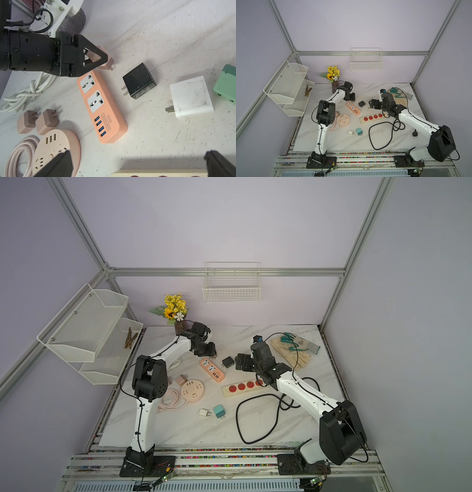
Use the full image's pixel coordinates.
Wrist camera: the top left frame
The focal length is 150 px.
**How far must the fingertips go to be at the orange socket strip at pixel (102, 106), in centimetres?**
~22.0 cm

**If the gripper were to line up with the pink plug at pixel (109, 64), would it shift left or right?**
left

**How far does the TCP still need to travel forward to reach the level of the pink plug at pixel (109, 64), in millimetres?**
~267 mm

